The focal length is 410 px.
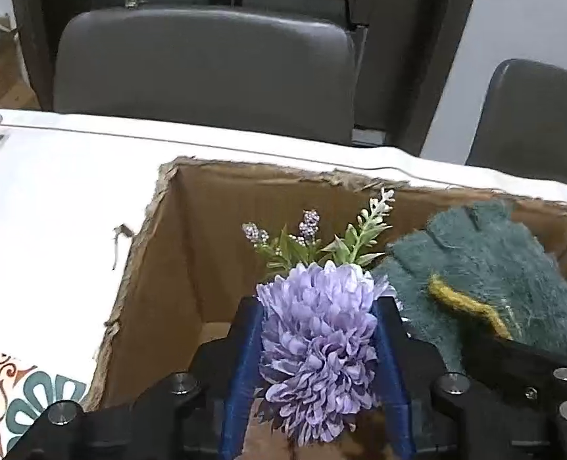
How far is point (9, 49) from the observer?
1150 mm

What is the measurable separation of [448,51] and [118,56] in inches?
40.68

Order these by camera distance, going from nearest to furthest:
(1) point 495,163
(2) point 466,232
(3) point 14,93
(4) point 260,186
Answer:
(2) point 466,232
(4) point 260,186
(1) point 495,163
(3) point 14,93

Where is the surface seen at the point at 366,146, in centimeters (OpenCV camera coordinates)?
(33.5, -33.8, 158.7)

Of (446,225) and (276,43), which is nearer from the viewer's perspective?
(446,225)

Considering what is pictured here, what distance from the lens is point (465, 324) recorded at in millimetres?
133

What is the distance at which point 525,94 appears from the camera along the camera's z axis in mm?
421

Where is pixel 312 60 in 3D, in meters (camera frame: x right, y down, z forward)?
(0.029, -0.180, 0.404)

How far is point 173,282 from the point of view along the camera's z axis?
0.189 metres

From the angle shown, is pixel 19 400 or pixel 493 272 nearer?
pixel 493 272

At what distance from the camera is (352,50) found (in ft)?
1.293

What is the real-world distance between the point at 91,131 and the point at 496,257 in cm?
43.2

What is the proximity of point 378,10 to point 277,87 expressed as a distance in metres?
1.070

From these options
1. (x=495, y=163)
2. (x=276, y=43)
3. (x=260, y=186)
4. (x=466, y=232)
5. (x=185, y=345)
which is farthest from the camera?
(x=495, y=163)

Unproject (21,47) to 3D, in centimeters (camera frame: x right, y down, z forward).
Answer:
(-103.2, -67.6, 120.4)

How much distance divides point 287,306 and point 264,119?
0.354m

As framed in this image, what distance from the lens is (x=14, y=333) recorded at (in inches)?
10.24

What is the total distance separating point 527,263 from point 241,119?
0.369 meters

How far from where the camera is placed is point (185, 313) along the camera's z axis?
0.726ft

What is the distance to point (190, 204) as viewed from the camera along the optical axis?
18.7 cm

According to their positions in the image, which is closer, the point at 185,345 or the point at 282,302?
the point at 282,302

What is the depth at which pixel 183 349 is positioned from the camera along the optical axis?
0.218 metres

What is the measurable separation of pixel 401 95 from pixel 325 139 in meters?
1.169
